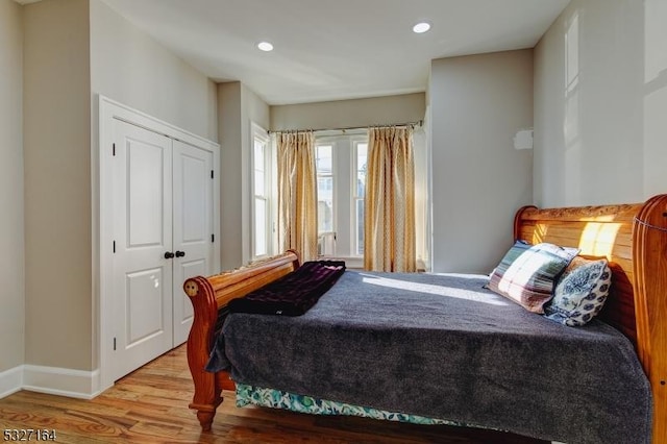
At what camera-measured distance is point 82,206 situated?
222 cm

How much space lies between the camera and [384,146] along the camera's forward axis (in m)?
3.93

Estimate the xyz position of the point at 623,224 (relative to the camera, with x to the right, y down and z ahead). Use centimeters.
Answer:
(148, 1, 158)

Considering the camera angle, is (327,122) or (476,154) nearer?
(476,154)

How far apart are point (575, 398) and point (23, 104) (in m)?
3.85

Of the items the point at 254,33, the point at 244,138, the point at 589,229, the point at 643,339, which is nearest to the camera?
the point at 643,339

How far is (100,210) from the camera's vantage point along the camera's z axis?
88.3 inches

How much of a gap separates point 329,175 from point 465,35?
2.22 metres

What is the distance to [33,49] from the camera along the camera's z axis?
2.28 metres

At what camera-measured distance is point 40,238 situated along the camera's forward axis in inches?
89.9

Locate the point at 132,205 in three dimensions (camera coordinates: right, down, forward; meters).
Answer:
(-1.65, -0.13, 2.54)

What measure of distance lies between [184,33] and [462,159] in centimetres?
280

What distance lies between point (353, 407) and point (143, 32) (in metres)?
3.28

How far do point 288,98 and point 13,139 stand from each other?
2.76 m

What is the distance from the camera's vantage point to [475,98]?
306cm

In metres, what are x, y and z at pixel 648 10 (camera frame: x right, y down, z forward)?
(1.62, -1.09, 1.59)

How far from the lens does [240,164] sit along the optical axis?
12.0 ft

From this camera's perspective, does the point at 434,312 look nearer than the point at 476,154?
Yes

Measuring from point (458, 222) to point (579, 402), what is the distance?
6.29ft

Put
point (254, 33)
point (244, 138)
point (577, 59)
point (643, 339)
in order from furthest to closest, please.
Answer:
point (244, 138), point (254, 33), point (577, 59), point (643, 339)

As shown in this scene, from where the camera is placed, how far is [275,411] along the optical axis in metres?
2.00

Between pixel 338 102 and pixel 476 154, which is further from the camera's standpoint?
pixel 338 102

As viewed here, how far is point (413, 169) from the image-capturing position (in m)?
3.86
